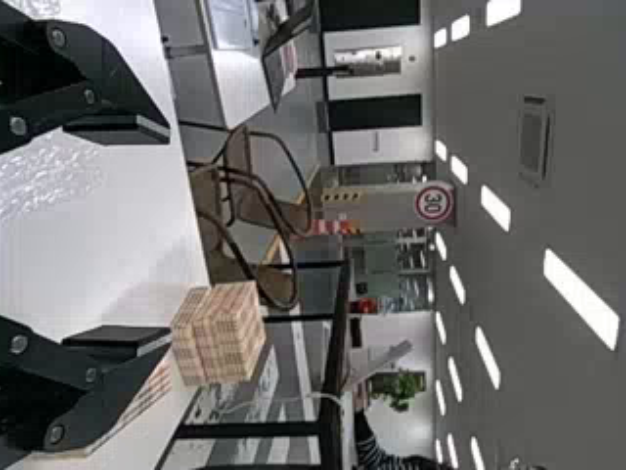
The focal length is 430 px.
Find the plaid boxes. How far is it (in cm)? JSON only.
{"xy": [227, 331], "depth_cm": 55.5}
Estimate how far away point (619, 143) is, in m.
2.742
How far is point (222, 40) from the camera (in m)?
1.110
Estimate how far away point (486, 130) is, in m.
5.387
